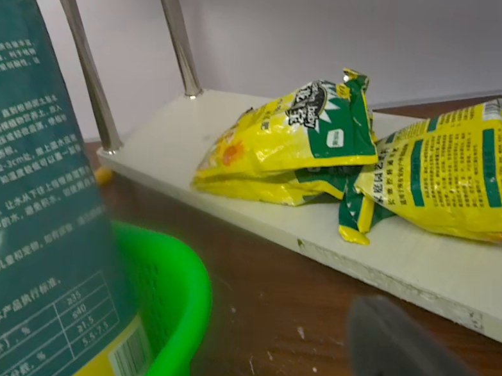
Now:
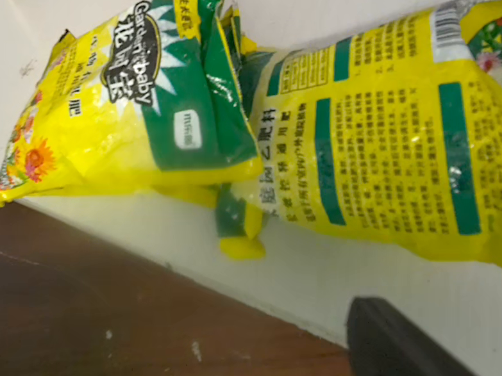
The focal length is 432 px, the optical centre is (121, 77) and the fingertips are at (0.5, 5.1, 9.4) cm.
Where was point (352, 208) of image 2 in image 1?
[428, 191]
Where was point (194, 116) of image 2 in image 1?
[341, 132]
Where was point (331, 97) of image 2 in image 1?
[423, 138]
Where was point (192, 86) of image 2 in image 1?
[342, 119]
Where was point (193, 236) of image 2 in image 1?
[320, 228]
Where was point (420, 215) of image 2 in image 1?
[467, 194]
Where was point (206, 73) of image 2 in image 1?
[351, 114]
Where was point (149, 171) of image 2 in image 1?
[306, 159]
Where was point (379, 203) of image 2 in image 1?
[444, 187]
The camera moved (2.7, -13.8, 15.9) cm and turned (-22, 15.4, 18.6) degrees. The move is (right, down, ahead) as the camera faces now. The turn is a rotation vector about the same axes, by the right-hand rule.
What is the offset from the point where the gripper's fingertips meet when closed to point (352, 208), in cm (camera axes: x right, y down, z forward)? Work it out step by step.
Match in image 1: (428, 191)
Lens distortion: small
Corrected for the turn = (428, 191) rotated by (22, -15.4, -18.6) degrees = (274, -53)
Parallax in y = -53 − 208 = -261 px
Pixels from centre = -53 − 77 = -130 px
Depth = (focal length × move down − pixels from centre × move ahead) ÷ parallax = (432 × (-13.8) − (-130) × 15.9) ÷ (-261) = (-5961.6 − (-2067)) ÷ (-261) = -3894.6 ÷ (-261) = 14.9 cm
Right of the camera ≈ 7.9 cm
Down from the camera ≈ 4.2 cm
From the fingertips = (right, down, depth) − fingertips = (7.9, 4.2, 14.9) − (0.5, 5.1, 9.4) = (7.4, -0.9, 5.5) cm
Between the fingers? no
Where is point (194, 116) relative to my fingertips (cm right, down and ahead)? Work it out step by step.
Match in image 1: (341, 132)
Lens distortion: small
Corrected for the turn = (341, 132) rotated by (22, -15.4, -18.6) degrees = (197, -85)
Parallax in y = -85 − 116 = -201 px
Pixels from centre = -85 − 77 = -162 px
Depth = (focal length × move down − pixels from centre × move ahead) ÷ parallax = (432 × (-13.8) − (-162) × 15.9) ÷ (-201) = (-5961.6 − (-2575.8)) ÷ (-201) = -3385.8 ÷ (-201) = 16.8 cm
Right of the camera = (x − centre x) × depth ÷ focal length = (194 − 121) × 16.8 ÷ 432 = 2.8 cm
Down from the camera = (y − centre y) × depth ÷ focal length = (116 − 77) × 16.8 ÷ 432 = 1.5 cm
From the fingertips = (right, down, depth) − fingertips = (2.8, 1.5, 16.8) − (0.5, 5.1, 9.4) = (2.3, -3.6, 7.4) cm
Between the fingers? no
